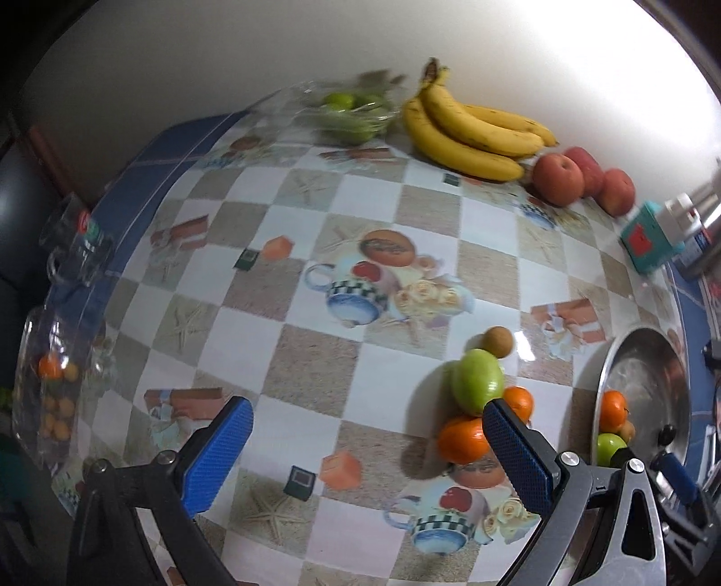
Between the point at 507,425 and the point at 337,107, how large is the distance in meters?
0.435

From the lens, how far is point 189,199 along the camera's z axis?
285 millimetres

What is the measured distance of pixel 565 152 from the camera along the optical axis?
11.09 inches

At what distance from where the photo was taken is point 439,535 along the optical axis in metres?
0.158

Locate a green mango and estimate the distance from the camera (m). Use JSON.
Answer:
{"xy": [478, 381], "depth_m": 0.169}

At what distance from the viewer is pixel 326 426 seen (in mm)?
194

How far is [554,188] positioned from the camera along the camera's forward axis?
25.8 cm

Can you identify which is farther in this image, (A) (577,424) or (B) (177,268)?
(B) (177,268)

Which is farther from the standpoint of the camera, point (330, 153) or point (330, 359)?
point (330, 153)

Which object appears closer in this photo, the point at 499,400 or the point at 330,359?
the point at 499,400

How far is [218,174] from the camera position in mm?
301

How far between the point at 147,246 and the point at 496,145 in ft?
1.472

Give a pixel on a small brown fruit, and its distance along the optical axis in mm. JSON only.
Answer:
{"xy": [498, 341], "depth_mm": 197}

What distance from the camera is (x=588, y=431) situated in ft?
0.597

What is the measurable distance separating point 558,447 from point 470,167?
31.6 centimetres

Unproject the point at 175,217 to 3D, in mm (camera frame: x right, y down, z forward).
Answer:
(-243, -129, 277)

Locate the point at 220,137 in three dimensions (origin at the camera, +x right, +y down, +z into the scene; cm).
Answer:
(-24.8, -30.9, 35.3)

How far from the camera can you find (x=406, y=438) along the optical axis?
190 millimetres

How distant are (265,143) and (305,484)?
42.4cm
